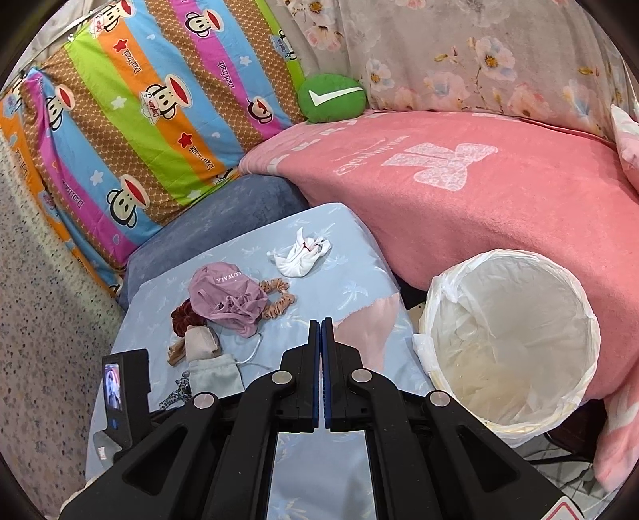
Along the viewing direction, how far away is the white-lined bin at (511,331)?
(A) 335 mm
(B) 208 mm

A

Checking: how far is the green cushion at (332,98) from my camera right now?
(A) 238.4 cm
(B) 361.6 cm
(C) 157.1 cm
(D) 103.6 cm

D

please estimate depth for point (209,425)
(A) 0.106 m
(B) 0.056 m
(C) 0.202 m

B

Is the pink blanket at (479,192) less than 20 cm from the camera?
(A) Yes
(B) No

B

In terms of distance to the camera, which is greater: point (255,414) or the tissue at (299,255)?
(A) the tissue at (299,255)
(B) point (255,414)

A

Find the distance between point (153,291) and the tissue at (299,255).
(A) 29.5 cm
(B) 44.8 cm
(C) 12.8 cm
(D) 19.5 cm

B

